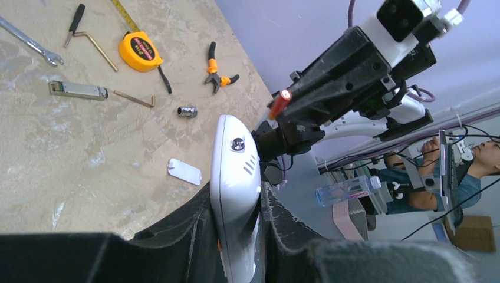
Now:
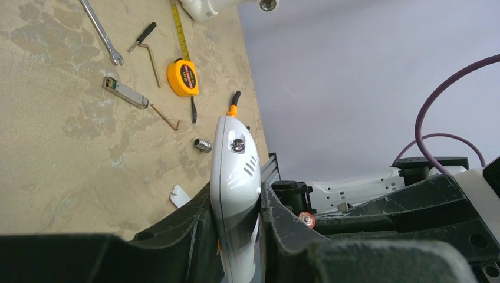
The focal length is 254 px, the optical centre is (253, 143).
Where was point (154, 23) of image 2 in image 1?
[81, 5]
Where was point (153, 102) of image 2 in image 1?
[115, 89]
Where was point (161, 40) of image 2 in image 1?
[99, 21]
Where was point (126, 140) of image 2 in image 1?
[99, 135]
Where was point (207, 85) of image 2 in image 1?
[173, 48]
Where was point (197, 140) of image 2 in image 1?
[179, 108]
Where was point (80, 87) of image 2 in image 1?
[26, 102]
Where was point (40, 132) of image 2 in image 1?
[2, 158]
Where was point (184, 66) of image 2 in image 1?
[135, 39]
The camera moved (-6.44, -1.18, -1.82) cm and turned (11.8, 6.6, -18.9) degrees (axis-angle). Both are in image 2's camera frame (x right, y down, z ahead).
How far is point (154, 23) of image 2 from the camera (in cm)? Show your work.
Same point in image 1: (81, 5)
Lens distortion: small
Corrected for the turn = (81, 5) rotated by (-11.8, -6.6, 18.9) degrees = (103, 9)
Parallax in x = 103 - 154 = -51 px
Pixels from centre = 103 - 253 = -150 px
Depth = (focal length * move right - pixels from centre * move ahead) / parallax = (254 * (-6.44) - (-150) * (-1.82)) / (-51) = (-1635.76 - 273) / (-51) = -1908.76 / (-51) = 37.4 cm
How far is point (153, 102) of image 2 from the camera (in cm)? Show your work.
Same point in image 1: (115, 89)
Lens distortion: small
Corrected for the turn = (115, 89) rotated by (-11.8, -6.6, 18.9) degrees = (99, 92)
Parallax in x = 99 - 153 = -54 px
Pixels from centre = 99 - 253 = -154 px
Depth = (focal length * move right - pixels from centre * move ahead) / parallax = (254 * (-6.44) - (-154) * (-1.82)) / (-54) = (-1635.76 - 280.28) / (-54) = -1916.04 / (-54) = 35.5 cm
